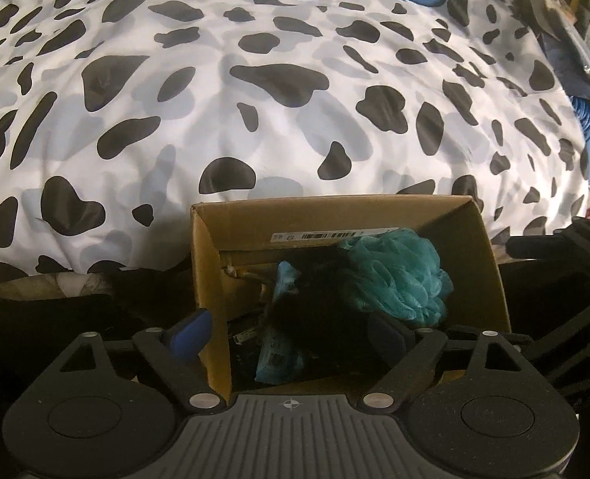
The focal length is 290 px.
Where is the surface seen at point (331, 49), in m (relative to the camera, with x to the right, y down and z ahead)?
(0.050, -0.254, 0.331)

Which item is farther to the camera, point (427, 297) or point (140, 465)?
point (427, 297)

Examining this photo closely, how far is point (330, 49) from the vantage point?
330mm

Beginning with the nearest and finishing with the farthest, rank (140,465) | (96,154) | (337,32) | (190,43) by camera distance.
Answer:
1. (140,465)
2. (96,154)
3. (190,43)
4. (337,32)

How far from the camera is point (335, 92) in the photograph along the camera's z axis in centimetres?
29.2

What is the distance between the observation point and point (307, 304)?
301mm

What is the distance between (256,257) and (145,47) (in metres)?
0.29

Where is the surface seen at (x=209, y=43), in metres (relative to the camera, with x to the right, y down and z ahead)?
(-0.102, -0.237, 0.286)

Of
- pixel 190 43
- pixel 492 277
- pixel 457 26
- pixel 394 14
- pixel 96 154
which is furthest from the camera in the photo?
pixel 457 26

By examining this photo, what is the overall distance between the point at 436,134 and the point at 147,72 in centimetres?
33.8

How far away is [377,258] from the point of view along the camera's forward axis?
260 mm

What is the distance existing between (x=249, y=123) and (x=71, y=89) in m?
0.20

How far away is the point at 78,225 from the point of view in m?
0.23

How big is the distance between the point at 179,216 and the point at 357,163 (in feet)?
0.58

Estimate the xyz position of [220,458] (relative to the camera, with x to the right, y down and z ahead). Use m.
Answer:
(-0.014, 0.041, 0.042)

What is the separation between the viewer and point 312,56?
12.43 inches

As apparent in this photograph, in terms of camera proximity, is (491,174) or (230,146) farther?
(491,174)

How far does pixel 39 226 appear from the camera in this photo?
0.21 meters

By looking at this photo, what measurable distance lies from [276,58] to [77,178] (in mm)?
252

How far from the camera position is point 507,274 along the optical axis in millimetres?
362

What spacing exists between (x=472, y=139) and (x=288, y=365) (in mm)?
355

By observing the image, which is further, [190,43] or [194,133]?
[190,43]

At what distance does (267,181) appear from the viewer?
0.26 meters
